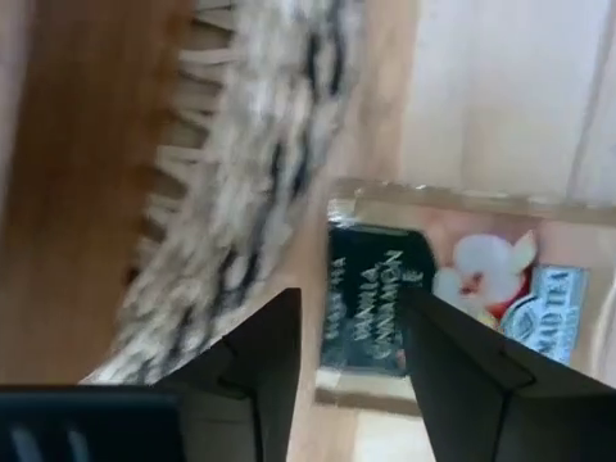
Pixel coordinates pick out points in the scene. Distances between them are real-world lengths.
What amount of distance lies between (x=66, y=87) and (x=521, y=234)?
0.346 feet

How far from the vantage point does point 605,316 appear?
10.4 cm

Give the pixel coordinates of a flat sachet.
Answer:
[442,289]

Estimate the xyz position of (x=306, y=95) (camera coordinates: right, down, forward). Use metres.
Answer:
(0.000, -0.034, 0.105)

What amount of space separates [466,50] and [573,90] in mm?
27

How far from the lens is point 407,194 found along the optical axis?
10.7cm

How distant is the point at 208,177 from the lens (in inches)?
4.47

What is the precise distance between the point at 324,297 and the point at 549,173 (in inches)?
2.61

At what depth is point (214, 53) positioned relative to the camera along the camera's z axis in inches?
4.20

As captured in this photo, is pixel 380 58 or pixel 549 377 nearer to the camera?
pixel 549 377

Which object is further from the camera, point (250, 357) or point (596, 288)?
point (596, 288)

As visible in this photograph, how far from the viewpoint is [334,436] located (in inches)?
4.97

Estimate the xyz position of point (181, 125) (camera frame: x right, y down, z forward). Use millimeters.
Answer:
(-34, -28, 112)

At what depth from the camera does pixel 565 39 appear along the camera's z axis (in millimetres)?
96

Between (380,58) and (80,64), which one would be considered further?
(380,58)

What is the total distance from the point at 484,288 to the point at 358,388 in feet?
0.151

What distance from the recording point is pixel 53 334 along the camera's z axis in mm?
98

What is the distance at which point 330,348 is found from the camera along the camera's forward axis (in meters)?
0.119
